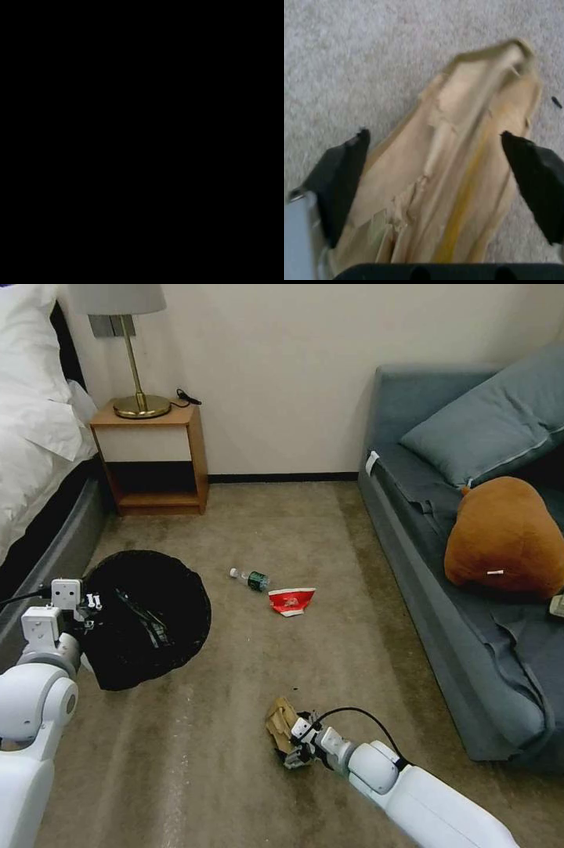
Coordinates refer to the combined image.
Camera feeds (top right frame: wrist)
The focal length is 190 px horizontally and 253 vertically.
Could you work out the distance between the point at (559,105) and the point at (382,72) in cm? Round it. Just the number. 18
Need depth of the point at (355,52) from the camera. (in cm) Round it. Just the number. 17
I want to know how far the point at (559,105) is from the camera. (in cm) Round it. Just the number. 20
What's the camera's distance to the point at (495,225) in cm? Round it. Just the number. 15
